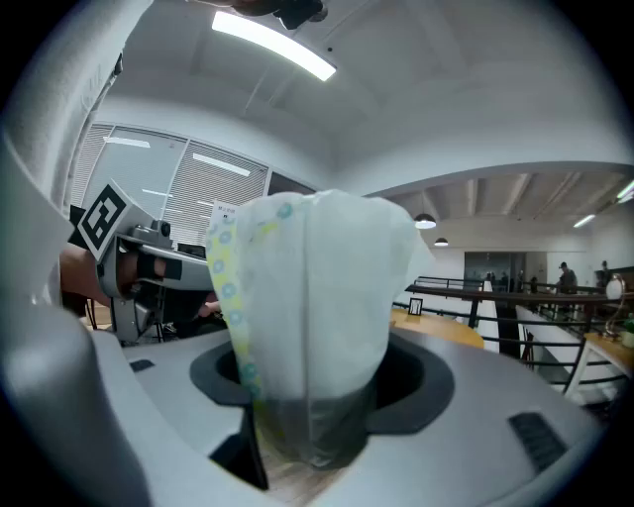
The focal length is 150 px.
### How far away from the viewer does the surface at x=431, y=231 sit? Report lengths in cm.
450.0 centimetres

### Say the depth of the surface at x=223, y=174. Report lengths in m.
1.204 metres

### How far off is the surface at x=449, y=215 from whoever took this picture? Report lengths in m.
3.682 metres

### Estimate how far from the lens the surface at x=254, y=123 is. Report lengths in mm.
1276 millimetres

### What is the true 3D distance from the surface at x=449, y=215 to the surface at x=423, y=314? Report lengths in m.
4.629 metres

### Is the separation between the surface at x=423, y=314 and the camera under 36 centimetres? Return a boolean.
False

